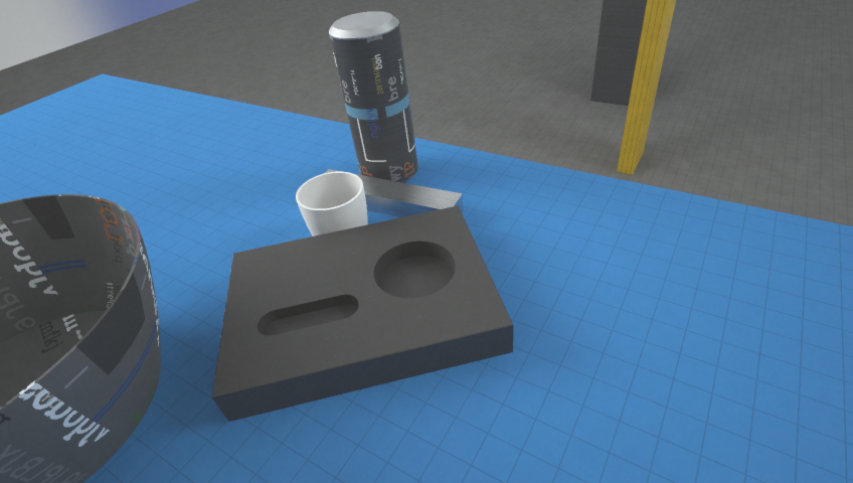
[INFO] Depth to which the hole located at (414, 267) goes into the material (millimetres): 14 millimetres
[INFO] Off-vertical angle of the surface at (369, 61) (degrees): 0°
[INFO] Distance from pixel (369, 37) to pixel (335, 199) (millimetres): 124 millimetres
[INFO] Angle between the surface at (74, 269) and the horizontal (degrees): 70°
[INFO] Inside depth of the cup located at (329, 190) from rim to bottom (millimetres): 41 millimetres
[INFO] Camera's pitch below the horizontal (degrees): 40°
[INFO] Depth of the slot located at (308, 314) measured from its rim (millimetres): 9 millimetres
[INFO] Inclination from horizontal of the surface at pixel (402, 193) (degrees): 0°
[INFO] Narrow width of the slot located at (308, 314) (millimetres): 20 millimetres
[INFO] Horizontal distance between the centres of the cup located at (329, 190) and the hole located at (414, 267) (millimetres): 94 millimetres
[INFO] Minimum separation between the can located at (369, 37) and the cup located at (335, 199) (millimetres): 39 millimetres
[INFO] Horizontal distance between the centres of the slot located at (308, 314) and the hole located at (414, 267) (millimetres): 71 millimetres
